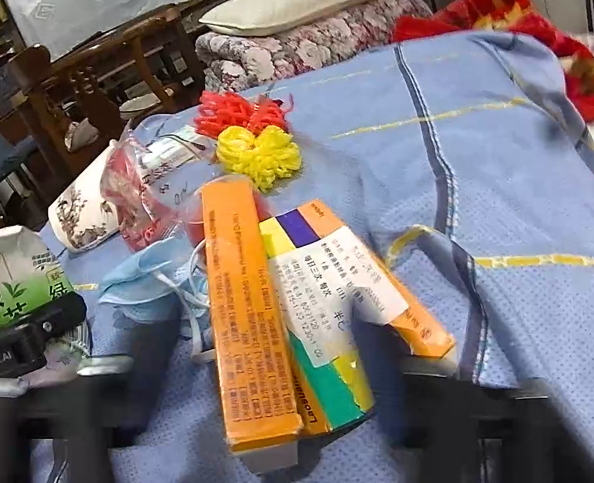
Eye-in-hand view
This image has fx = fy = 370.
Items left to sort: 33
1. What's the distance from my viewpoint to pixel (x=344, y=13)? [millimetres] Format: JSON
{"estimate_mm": 1000}
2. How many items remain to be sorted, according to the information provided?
33 items
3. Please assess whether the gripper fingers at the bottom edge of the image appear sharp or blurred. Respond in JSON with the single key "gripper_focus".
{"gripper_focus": "blurred"}
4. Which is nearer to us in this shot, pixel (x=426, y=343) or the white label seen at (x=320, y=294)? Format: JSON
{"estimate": "pixel (x=426, y=343)"}
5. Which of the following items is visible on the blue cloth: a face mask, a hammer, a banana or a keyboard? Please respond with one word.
Mask
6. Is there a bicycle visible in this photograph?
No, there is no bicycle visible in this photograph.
